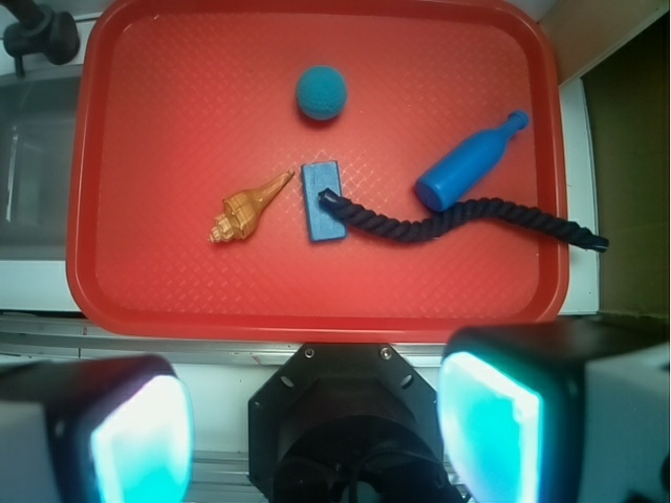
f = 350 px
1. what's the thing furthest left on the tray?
It's a spiral seashell with a long pointed end.
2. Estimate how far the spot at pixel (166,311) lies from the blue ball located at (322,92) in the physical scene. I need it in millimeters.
215
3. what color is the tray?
Red
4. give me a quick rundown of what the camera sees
A red tray holds a few small items: a teal ball, a blue bottle, a blue block, a golden shell and a dark twisted rope. The rope lies over the block and runs out past the tray's right edge. Two gripper fingers with bright cyan glowing pads show at the bottom, with a gray bin at the left.
